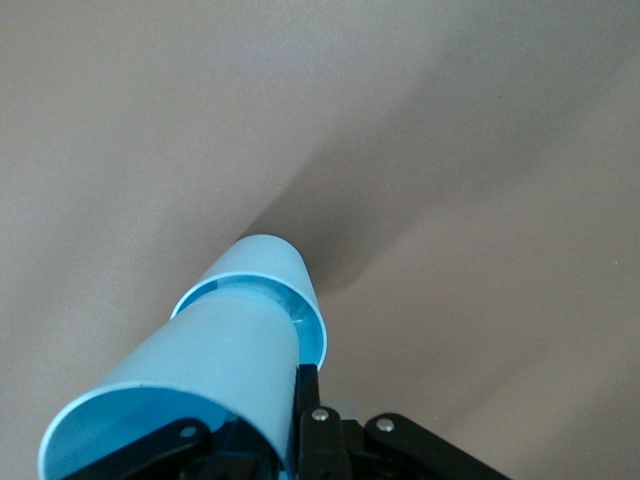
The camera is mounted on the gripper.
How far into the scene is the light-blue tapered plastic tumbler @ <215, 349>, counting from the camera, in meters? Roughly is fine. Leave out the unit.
0.11
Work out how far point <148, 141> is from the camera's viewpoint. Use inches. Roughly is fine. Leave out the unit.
9
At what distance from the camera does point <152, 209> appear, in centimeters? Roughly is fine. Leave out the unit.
24
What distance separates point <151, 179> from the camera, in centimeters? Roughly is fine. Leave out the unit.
23
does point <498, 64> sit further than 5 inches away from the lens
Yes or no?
yes
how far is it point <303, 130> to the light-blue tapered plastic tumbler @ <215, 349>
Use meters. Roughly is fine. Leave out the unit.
0.16
